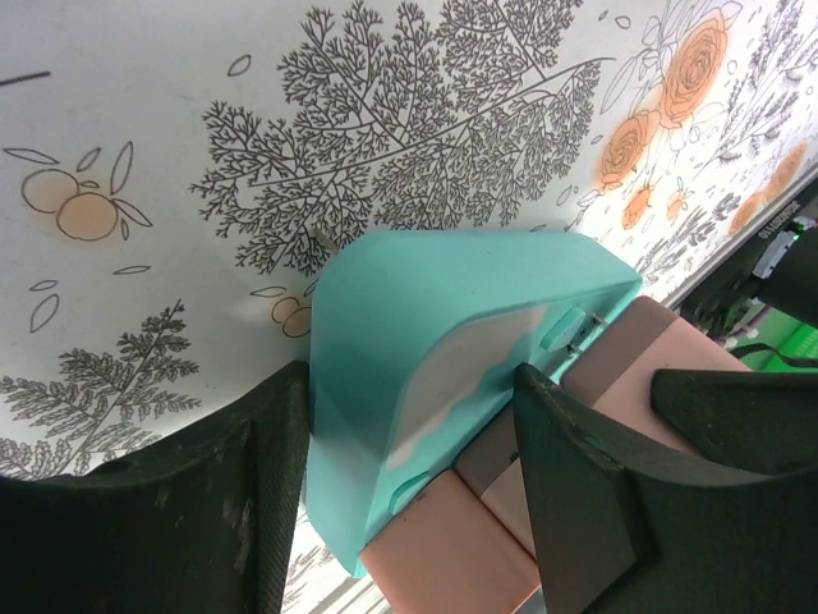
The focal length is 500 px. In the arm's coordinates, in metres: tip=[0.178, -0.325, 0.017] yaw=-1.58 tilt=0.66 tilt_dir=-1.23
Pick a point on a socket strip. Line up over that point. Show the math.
Socket strip: pixel (422, 321)
Where the gripper would land: (408, 371)
Offset right in the picture ≈ -0.013 m (measured in the arm's xy plane; from this camera angle, the point appears right of the landing spot)
Offset up in the picture ≈ 0.041 m
Picture right, in the arm's axes = (cos(yaw), sin(yaw)) = (cos(-1.58), sin(-1.58)) = (-0.009, -1.000)
Picture up, in the arm's axes = (-sin(yaw), cos(yaw)) = (1.000, -0.009)
Move = offset right × picture right + offset up × picture up = -0.013 × (-0.009, -1.000) + 0.041 × (1.000, -0.009) = (0.041, 0.013) m
Target = tip + move = (0.178, -0.325) + (0.041, 0.013) = (0.219, -0.312) m
Length of the move = √(0.041² + 0.013²) = 0.043 m
Lined up already (within 0.02 m)? 0.043 ≥ 0.02, so no
